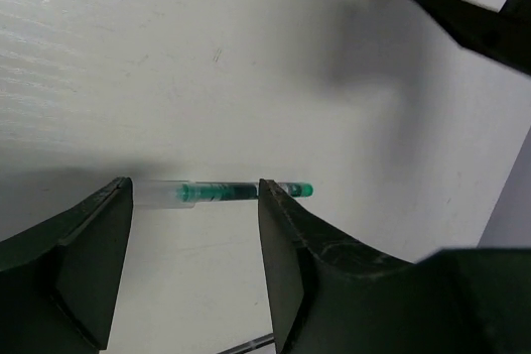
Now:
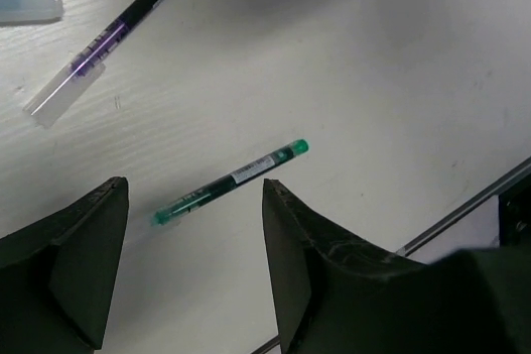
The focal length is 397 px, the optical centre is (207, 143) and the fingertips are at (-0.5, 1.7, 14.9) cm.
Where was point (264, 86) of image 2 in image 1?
[312, 121]
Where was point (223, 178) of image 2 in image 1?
[248, 184]
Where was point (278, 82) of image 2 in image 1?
[321, 124]
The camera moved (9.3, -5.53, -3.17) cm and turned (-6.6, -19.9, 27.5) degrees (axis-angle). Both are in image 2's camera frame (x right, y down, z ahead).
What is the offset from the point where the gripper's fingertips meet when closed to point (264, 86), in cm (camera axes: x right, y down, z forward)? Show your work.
In image 1: (312, 121)
Lens distortion: small
Without the rotation = (312, 121) rotated by (6.6, 19.9, -27.5) degrees = (440, -23)
Parallax in x = 440 − 264 = 176 px
Pixels from centre = 440 − 207 = 233 px
Depth = (focal length × move right − pixels from centre × move ahead) / parallax = (397 × 9.3 − 233 × (-3.17)) / 176 = (3692.1 − (-738.61)) / 176 = 4430.71 / 176 = 25.2 cm
Right of the camera = (x − centre x) × depth / focal length = (264 − 207) × 25.2 / 397 = 3.6 cm
Down from the camera = (y − centre y) × depth / focal length = (86 − 143) × 25.2 / 397 = -3.6 cm
From the fingertips = (right, down, depth) − fingertips = (3.6, -3.6, 25.2) − (-0.5, 1.7, 14.9) = (4.1, -5.3, 10.3) cm
If I closed now, would that point be between the fingertips? no
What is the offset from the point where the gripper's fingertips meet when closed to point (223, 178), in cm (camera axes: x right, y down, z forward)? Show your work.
In image 1: (248, 184)
Lens distortion: small
Without the rotation = (248, 184) rotated by (6.6, 19.9, -27.5) degrees = (398, 80)
Parallax in x = 398 − 223 = 175 px
Pixels from centre = 398 − 207 = 191 px
Depth = (focal length × move right − pixels from centre × move ahead) / parallax = (397 × 9.3 − 191 × (-3.17)) / 175 = (3692.1 − (-605.47)) / 175 = 4297.57 / 175 = 24.6 cm
Right of the camera = (x − centre x) × depth / focal length = (223 − 207) × 24.6 / 397 = 1.0 cm
Down from the camera = (y − centre y) × depth / focal length = (178 − 143) × 24.6 / 397 = 2.2 cm
From the fingertips = (right, down, depth) − fingertips = (1.0, 2.2, 24.6) − (-0.5, 1.7, 14.9) = (1.5, 0.5, 9.7) cm
If I closed now, would that point be between the fingertips? no
